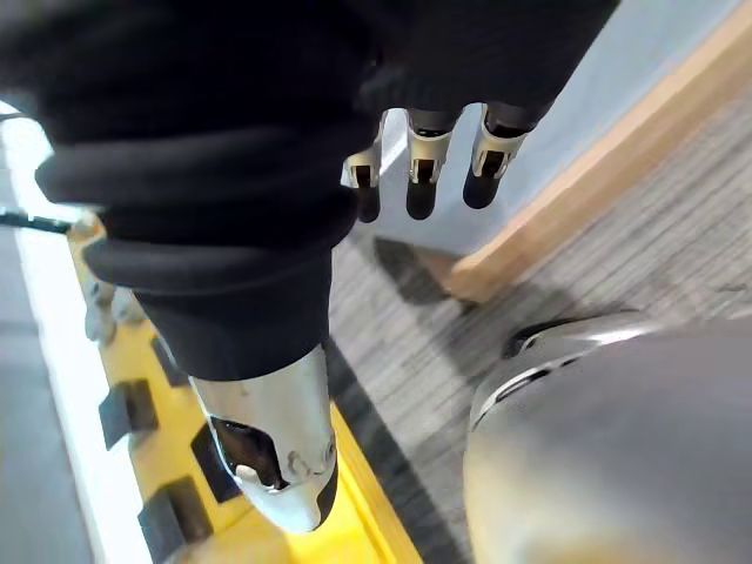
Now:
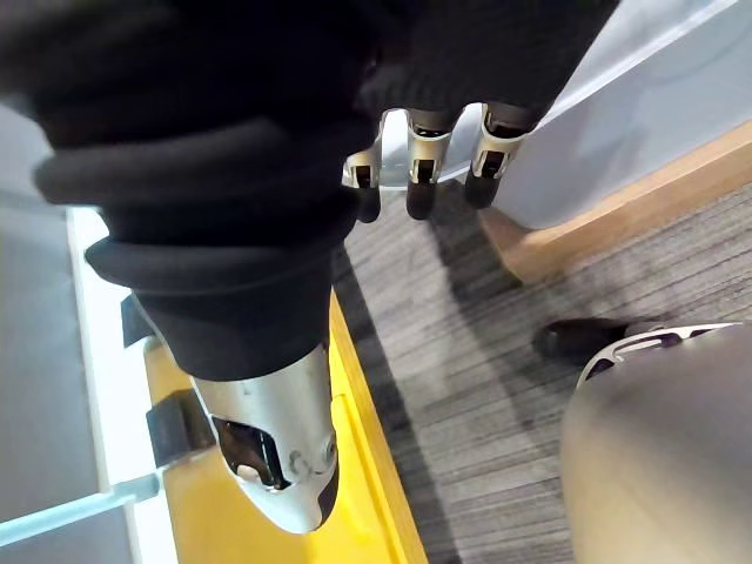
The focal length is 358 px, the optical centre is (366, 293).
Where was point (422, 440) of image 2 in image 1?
[424, 479]
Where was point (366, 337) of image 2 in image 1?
[347, 388]
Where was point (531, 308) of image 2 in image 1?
[493, 323]
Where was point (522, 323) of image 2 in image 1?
[489, 340]
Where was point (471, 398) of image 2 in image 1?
[461, 425]
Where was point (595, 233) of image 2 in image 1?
[525, 245]
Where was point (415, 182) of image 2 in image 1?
on the gripper
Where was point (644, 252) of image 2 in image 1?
[577, 251]
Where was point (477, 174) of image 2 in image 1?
on the gripper
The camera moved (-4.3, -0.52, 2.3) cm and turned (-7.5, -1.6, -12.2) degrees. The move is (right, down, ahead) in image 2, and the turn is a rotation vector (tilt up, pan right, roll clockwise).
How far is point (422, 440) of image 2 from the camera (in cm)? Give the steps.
Same point in image 1: (424, 479)
Lens distortion: small
With the camera's turn undone = (424, 479) rotated by (7.5, 1.6, 12.2) degrees = (397, 432)
Parallax in x = 397 - 422 = -25 px
Pixels from centre = 397 - 366 = 31 px
Depth = (focal length * move right - pixels from centre * move ahead) / parallax = (358 * (-4.3) - 31 * 2.3) / (-25) = (-1539.4 - 71.3) / (-25) = -1610.7 / (-25) = 64.4 cm
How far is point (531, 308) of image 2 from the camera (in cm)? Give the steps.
Same point in image 1: (493, 323)
Lens distortion: small
With the camera's turn undone = (493, 323) rotated by (7.5, 1.6, 12.2) degrees = (499, 304)
Parallax in x = 499 - 531 = -32 px
Pixels from centre = 499 - 366 = 133 px
Depth = (focal length * move right - pixels from centre * move ahead) / parallax = (358 * (-4.3) - 133 * 2.3) / (-32) = (-1539.4 - 305.9) / (-32) = -1845.3 / (-32) = 57.7 cm
